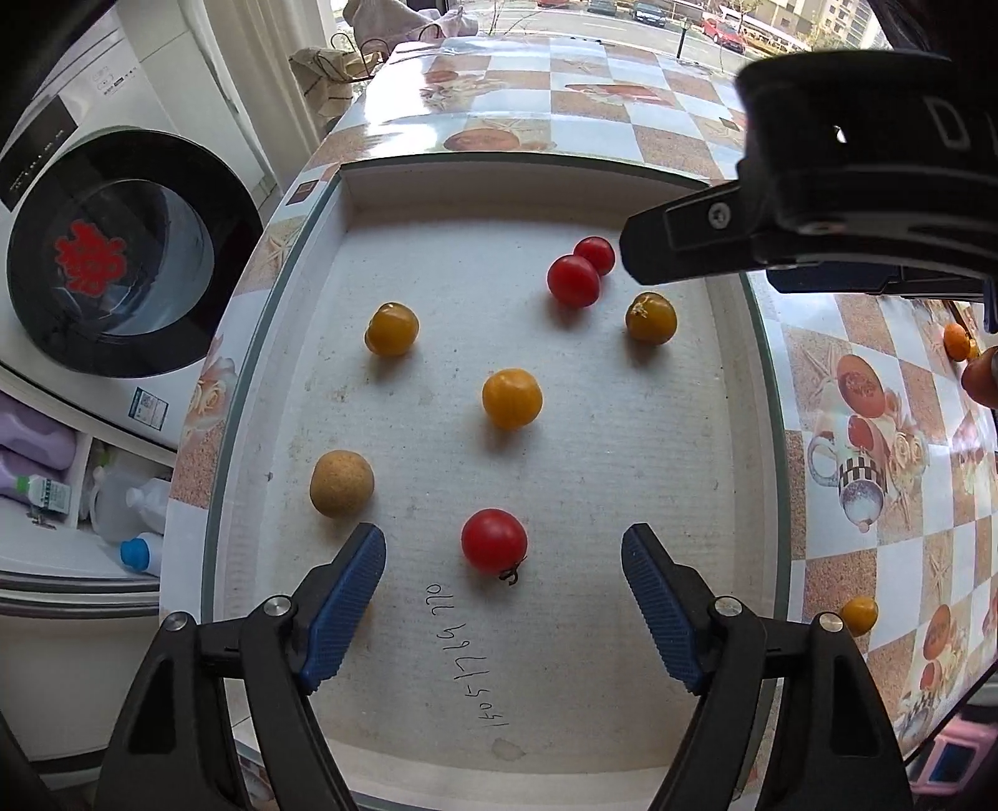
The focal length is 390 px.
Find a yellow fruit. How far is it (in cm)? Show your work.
Pixel: (511, 395)
Endpoints: (498, 372), (525, 425)
Apparent span = sqrt((525 - 498)^2 + (425 - 372)^2) = 59 px
Real span: about 2.2 cm
Depth = focal length * real span / apparent span = 390 * 2.2 / 59 = 14.5 cm
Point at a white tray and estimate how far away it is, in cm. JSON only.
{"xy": [663, 437], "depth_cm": 14.9}
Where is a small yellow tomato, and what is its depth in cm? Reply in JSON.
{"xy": [393, 327], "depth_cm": 14.6}
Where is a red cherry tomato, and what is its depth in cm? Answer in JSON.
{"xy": [573, 280], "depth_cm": 15.2}
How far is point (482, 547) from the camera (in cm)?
11.9
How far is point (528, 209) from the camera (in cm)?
18.9
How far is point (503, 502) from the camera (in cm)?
14.2
